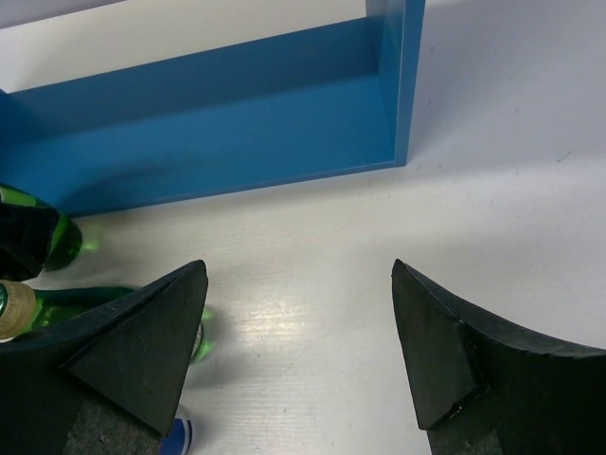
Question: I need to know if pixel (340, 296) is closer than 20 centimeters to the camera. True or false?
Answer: false

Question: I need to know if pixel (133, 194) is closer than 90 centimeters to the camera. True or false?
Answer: true

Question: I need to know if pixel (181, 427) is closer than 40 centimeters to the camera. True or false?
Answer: true

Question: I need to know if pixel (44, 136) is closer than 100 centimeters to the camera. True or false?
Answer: true

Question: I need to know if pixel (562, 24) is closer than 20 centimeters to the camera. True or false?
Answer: false

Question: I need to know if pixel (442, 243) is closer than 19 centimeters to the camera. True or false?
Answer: false

